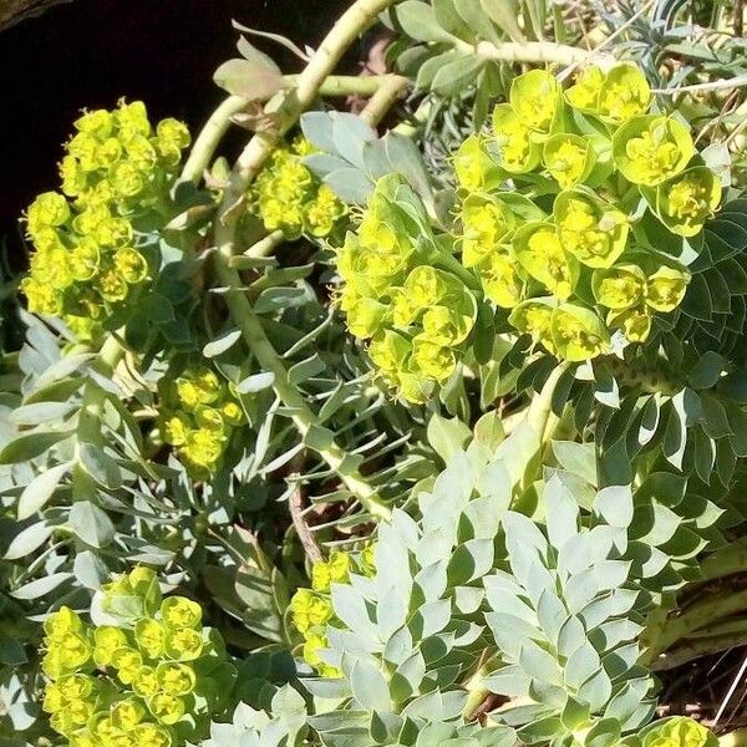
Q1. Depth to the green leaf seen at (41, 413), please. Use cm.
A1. Close to 48cm.

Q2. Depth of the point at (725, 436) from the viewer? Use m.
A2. The camera is 0.42m from the point at (725, 436).

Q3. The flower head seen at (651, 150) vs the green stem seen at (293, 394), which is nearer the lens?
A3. The flower head is closer.

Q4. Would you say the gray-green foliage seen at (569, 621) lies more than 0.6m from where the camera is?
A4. no

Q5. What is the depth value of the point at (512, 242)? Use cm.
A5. 37cm or so.

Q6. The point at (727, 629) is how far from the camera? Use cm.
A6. Looks like 49cm.

